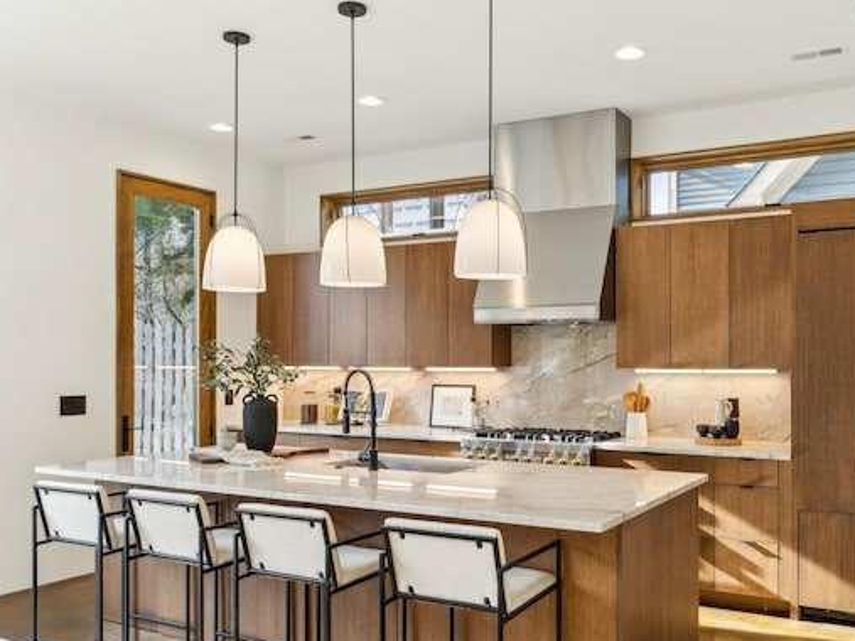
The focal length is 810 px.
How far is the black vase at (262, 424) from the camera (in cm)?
400.4
